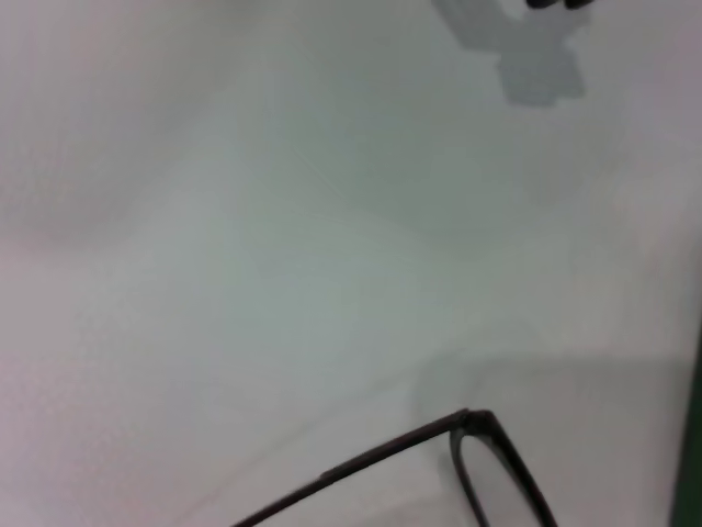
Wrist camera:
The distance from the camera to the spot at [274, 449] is 189 mm.
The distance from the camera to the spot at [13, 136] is 186 mm.
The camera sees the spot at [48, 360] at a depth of 179 mm.
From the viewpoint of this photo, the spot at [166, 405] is 184 mm away.
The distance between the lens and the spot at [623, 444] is 215 mm.
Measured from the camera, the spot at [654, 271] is 228 mm away.
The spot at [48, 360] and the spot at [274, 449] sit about 65 mm from each other.
